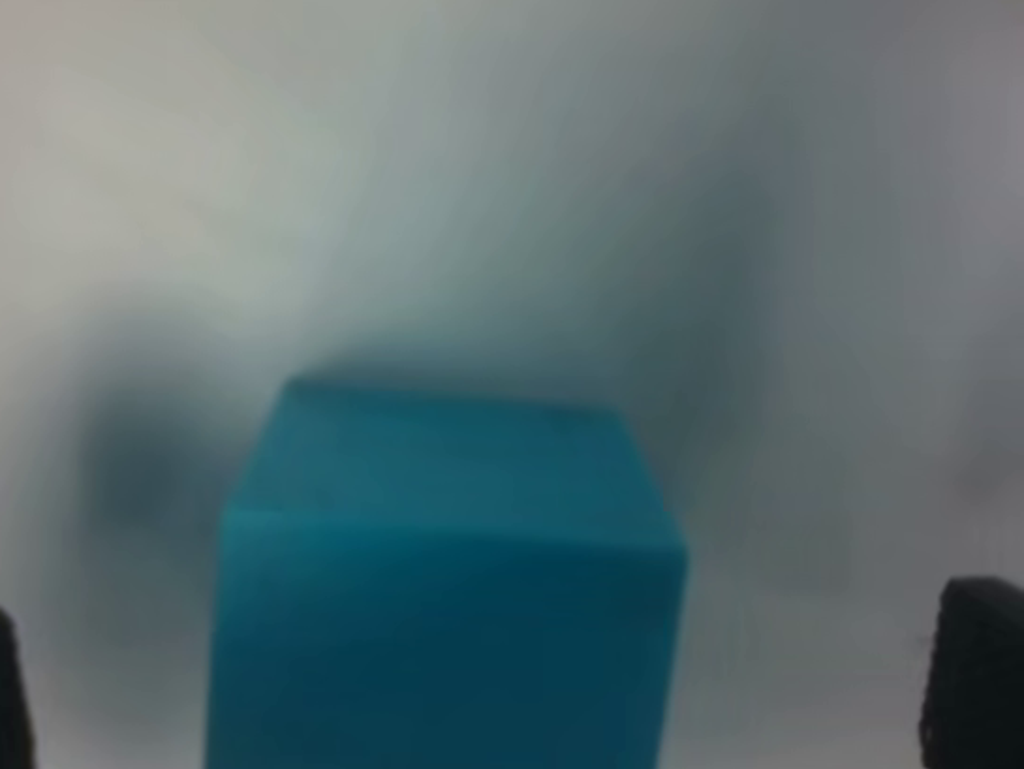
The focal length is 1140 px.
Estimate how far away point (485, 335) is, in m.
0.136
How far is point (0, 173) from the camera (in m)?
0.131
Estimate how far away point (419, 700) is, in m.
0.106
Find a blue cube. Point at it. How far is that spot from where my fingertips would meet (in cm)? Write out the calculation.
Where the fingertips would meet: pixel (450, 647), depth ≈ 12.0 cm
Blue cube: pixel (453, 572), depth ≈ 10.4 cm
Ahead = object depth − fingertip depth = 10.4 − 12.0 = -1.6 cm
Right of the fingertips ≈ 0.0 cm
Down from the fingertips ≈ -1.1 cm
Straight-line distance = √(ahead² + right² + down²) = √((-1.6)² + 0.0² + (-1.1)²) = 1.9 cm
